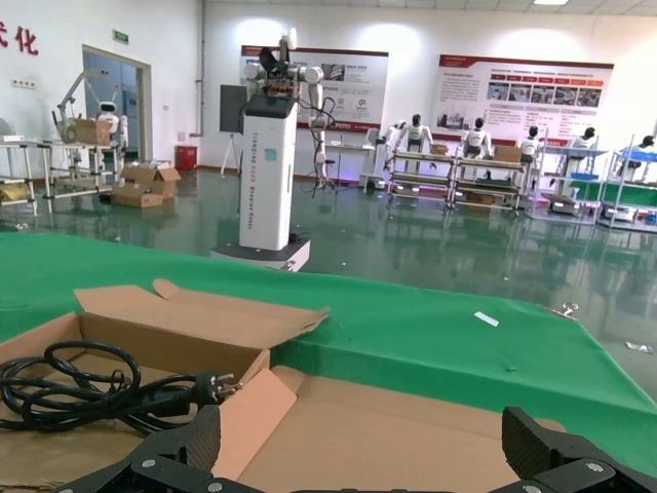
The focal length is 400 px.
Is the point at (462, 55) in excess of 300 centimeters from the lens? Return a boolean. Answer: true
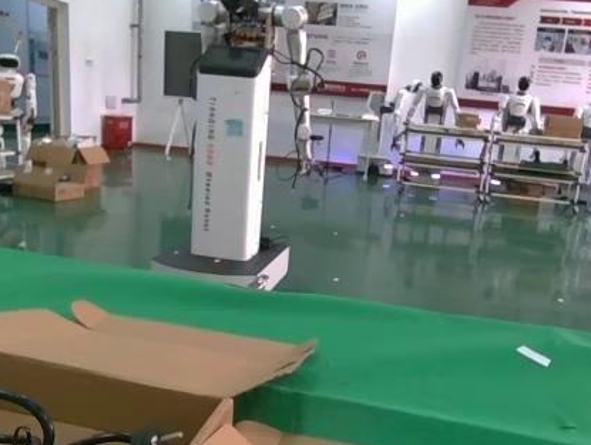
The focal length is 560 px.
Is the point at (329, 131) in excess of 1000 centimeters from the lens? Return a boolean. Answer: false
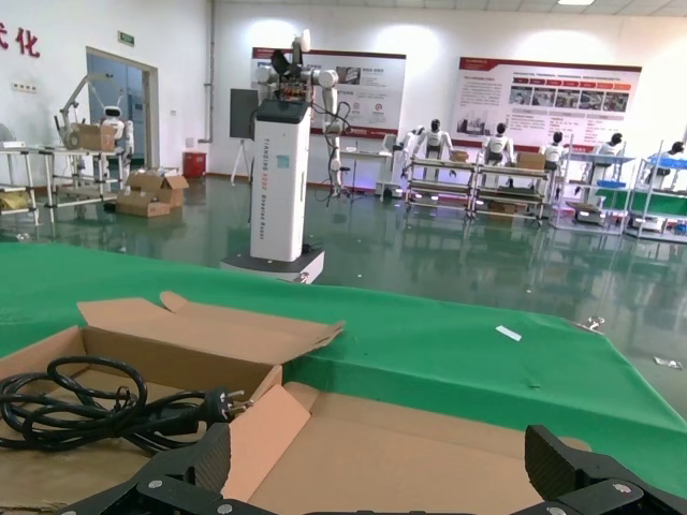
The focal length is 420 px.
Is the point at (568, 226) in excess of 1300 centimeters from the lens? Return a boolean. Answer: false
